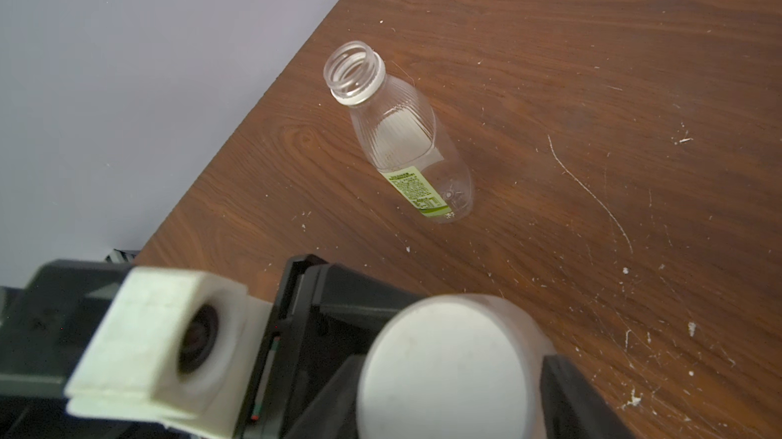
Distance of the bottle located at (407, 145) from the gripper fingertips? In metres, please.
Distance is 0.189 m.
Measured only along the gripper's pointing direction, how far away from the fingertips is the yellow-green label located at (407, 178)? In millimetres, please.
About 195 mm along the axis.
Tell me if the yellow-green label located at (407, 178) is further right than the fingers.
no
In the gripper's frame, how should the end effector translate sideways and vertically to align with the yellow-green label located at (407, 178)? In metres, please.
Go 0.031 m left and 0.036 m down.
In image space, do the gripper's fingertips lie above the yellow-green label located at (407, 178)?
No.
